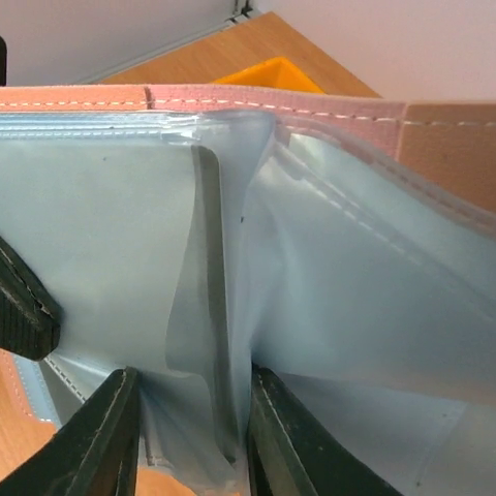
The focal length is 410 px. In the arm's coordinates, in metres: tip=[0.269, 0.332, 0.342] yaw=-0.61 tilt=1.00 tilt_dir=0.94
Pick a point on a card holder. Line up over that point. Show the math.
Card holder: at (69, 216)
Going straight down, the gripper lands at: (191, 389)
Error right in the picture: about -0.025 m
Error up in the picture: about 0.025 m
Picture right, in the arm's axes = (cos(yaw), sin(yaw)) = (cos(-0.61), sin(-0.61)) = (0.820, -0.573)
Picture up, in the arm's axes = (-sin(yaw), cos(yaw)) = (0.573, 0.820)
Move = error right * picture right + error up * picture up = -0.025 * (0.820, -0.573) + 0.025 * (0.573, 0.820) = (-0.006, 0.035) m
Goal = tip + move = (0.269, 0.332) + (-0.006, 0.035) = (0.263, 0.367) m
Distance to move = sqrt((-0.006)^2 + 0.035^2) = 0.036 m
Lined up to begin with (within 0.02 m)? 0.036 >= 0.02, so no
